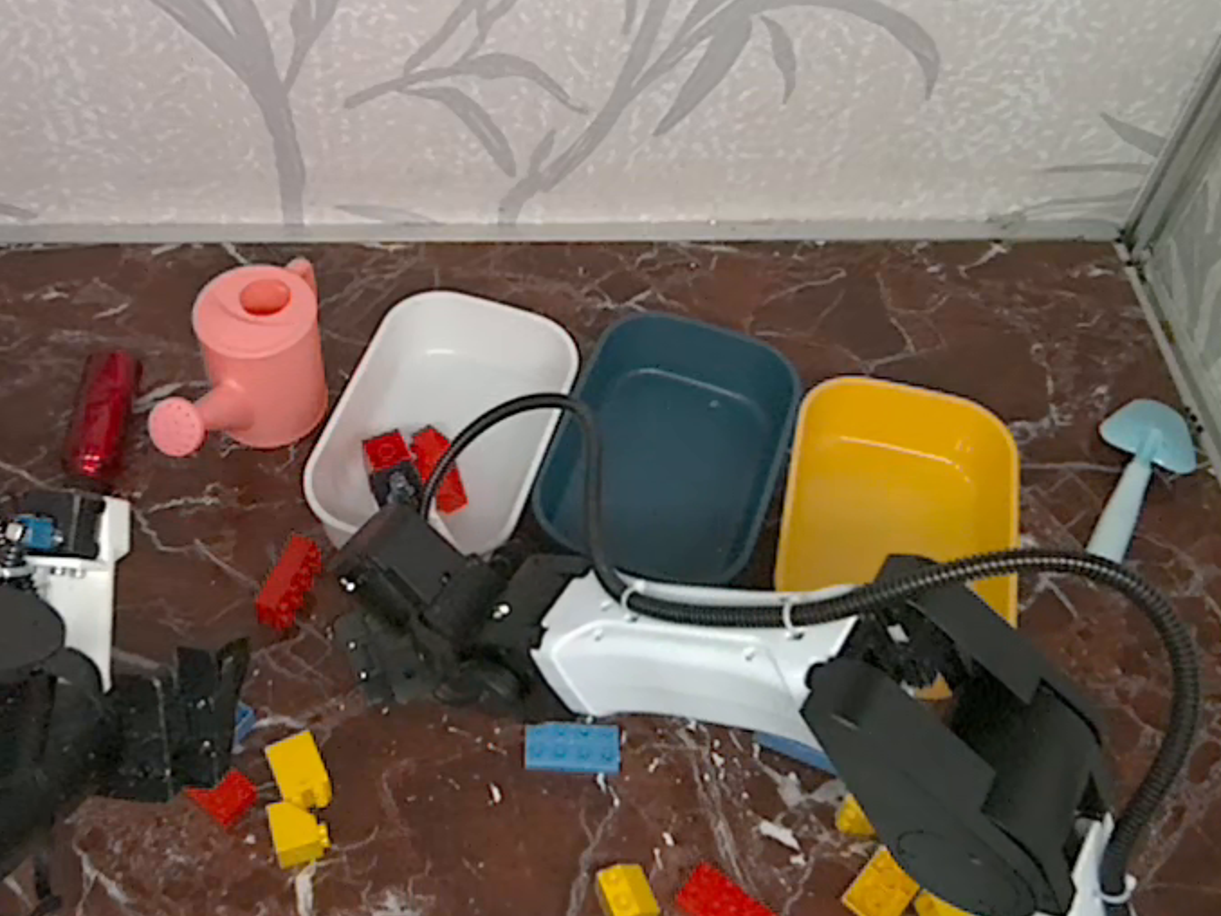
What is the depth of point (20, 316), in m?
1.18
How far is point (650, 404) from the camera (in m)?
1.10
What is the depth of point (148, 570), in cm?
101.1
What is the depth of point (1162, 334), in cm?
120.8
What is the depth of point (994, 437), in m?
1.02
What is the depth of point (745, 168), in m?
1.22
